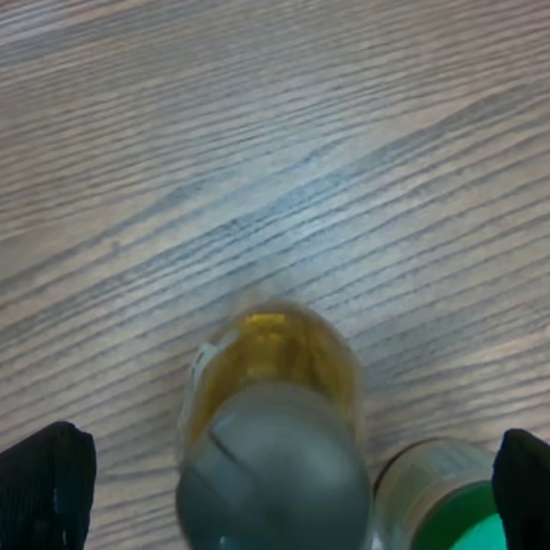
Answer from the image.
* **gap fingertips the bottle located at (274, 488) (millimeters):** 13
